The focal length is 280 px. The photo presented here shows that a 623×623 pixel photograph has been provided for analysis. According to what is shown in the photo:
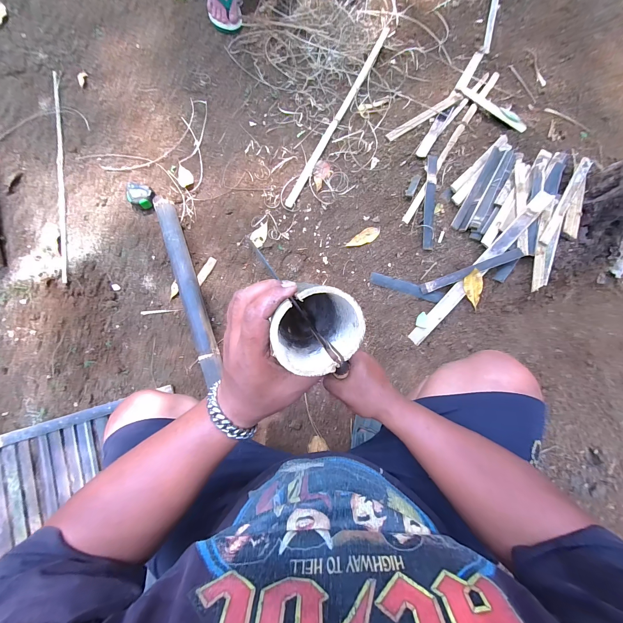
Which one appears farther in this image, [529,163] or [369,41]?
[369,41]

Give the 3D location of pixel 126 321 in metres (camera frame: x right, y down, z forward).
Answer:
(-0.524, 0.029, 0.792)

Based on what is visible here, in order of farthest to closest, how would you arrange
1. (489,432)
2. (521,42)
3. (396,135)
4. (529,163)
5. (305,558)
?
(521,42), (396,135), (529,163), (489,432), (305,558)

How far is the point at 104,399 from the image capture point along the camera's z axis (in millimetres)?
761

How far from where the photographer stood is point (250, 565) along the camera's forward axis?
20.8cm

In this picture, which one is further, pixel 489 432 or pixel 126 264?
pixel 126 264

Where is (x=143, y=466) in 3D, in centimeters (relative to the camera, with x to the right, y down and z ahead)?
(-16.0, 14.8, 26.6)

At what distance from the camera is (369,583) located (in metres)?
0.19

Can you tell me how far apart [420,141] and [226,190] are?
583 mm

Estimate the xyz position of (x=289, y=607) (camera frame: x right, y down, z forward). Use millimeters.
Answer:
(-13, 181, 171)

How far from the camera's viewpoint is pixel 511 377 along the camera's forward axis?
41.4 centimetres

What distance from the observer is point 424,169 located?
763mm

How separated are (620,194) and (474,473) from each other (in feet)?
2.32

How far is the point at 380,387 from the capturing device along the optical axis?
391 millimetres

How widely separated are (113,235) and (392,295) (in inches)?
32.70

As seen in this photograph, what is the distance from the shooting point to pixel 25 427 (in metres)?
0.74

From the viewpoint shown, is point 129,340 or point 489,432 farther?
point 129,340

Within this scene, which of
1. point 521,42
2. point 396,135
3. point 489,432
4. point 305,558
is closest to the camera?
point 305,558

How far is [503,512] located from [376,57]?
1198 millimetres

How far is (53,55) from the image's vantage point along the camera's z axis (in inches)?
35.51

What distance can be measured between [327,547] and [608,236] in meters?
0.92

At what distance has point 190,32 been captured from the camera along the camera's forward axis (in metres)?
0.93

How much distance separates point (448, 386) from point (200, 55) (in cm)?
121.1
